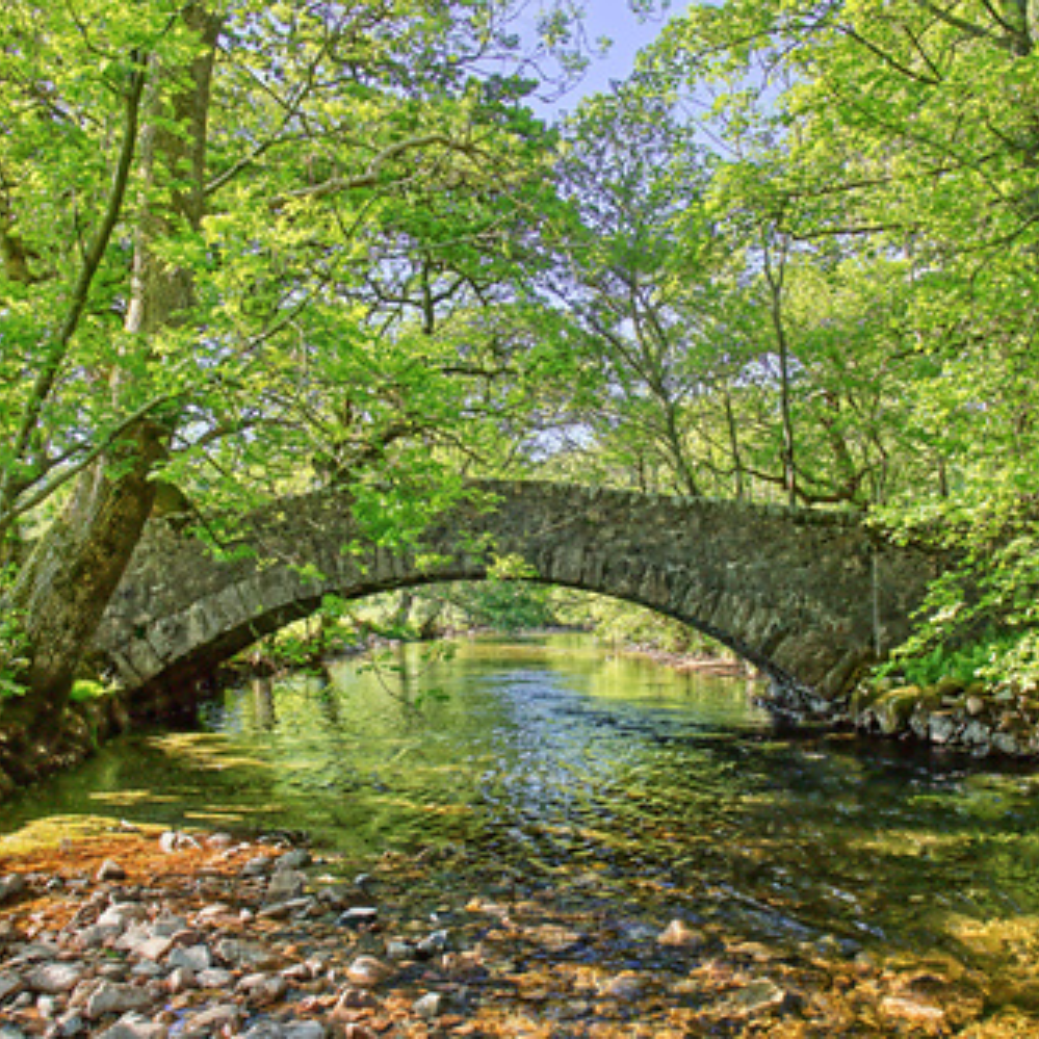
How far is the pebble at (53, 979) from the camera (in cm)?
309.4
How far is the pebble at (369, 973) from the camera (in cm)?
332.6
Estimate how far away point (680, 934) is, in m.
3.857
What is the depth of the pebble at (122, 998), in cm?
295.5
